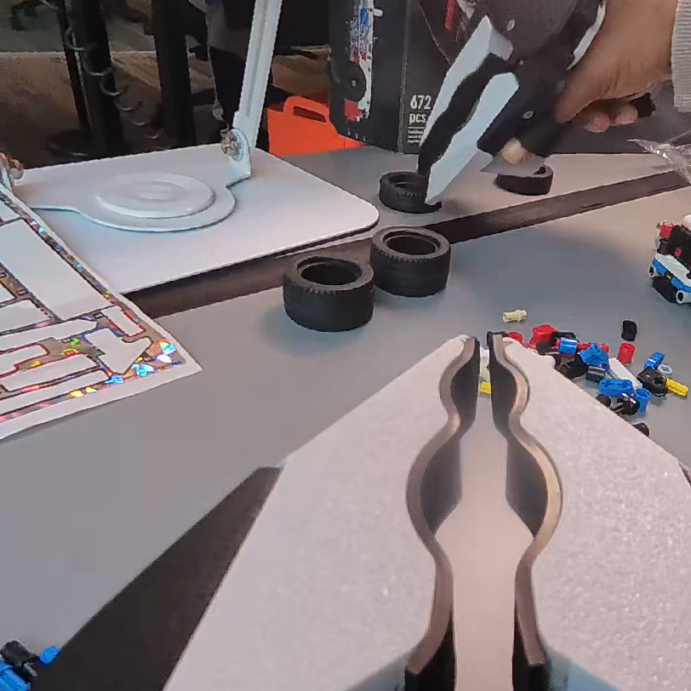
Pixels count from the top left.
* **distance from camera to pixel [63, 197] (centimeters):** 43.9
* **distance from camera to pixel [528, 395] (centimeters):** 10.8
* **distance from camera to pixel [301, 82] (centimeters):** 271.9
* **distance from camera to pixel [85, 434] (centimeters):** 27.3
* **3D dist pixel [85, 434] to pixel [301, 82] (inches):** 103.7
